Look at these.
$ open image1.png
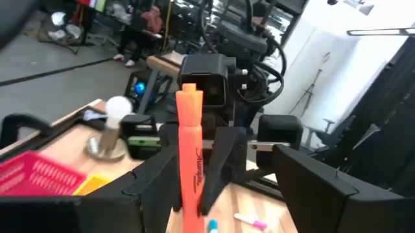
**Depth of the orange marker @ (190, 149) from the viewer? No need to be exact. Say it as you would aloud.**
Fourteen centimetres.

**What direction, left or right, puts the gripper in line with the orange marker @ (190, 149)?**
Left.

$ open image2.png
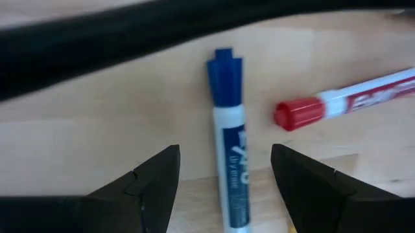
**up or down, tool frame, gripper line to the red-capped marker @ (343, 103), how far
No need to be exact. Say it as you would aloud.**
Two centimetres up.

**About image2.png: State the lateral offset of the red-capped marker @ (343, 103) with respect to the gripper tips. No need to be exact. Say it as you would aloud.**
Seven centimetres right.

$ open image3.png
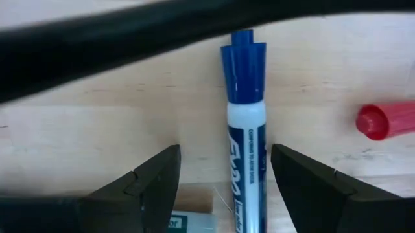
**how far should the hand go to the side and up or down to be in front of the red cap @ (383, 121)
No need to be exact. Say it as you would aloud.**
Seven centimetres right and two centimetres up.

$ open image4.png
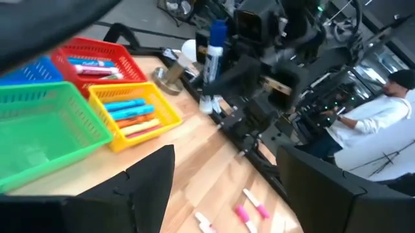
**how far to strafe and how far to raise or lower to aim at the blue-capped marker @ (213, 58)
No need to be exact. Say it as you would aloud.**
One centimetre left and four centimetres up.

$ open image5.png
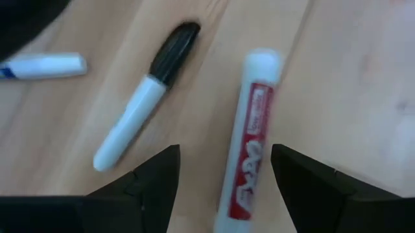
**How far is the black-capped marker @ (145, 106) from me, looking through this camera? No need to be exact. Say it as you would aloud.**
Ten centimetres.

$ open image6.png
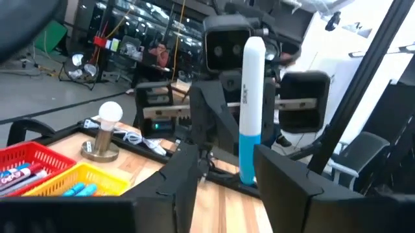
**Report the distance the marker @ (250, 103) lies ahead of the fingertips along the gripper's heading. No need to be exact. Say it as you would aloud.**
Two centimetres.

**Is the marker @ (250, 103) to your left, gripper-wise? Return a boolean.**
False

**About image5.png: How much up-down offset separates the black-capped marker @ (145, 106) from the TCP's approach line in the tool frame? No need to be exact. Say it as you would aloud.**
Three centimetres up.

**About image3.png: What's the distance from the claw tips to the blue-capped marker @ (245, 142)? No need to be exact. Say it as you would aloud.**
Two centimetres.

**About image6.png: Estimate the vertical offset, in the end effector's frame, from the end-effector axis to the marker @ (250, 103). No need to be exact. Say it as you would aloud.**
Two centimetres up.

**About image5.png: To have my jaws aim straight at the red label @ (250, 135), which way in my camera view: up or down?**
Up.

